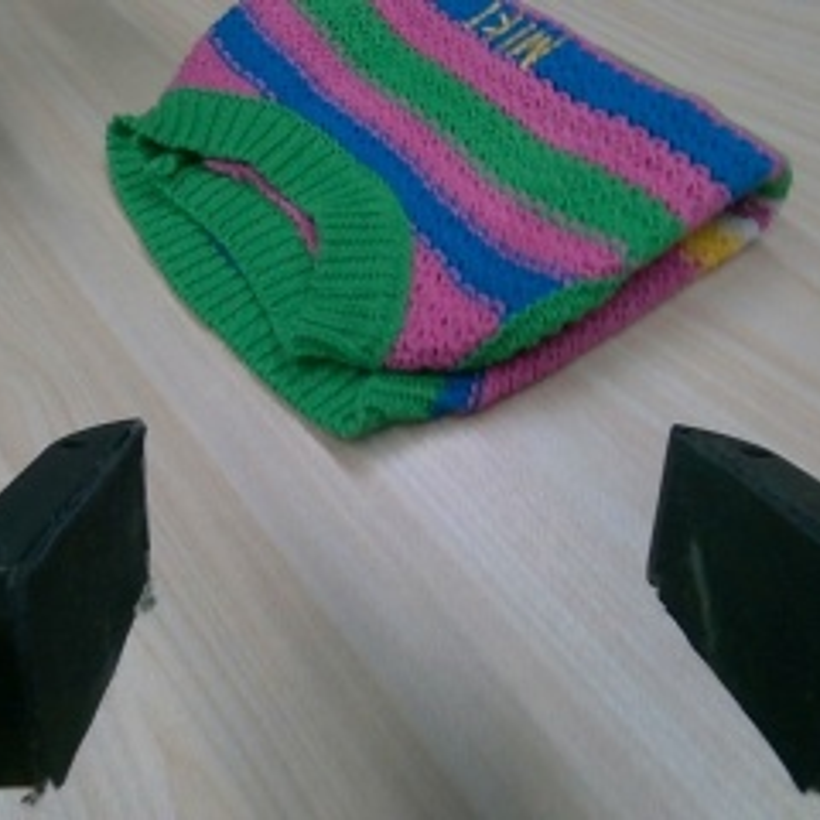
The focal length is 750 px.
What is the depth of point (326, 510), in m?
0.16
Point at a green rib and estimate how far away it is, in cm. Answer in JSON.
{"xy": [562, 182], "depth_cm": 18.1}
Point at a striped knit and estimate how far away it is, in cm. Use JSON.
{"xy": [425, 196], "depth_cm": 19.2}
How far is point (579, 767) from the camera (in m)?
0.13
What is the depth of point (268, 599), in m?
0.15
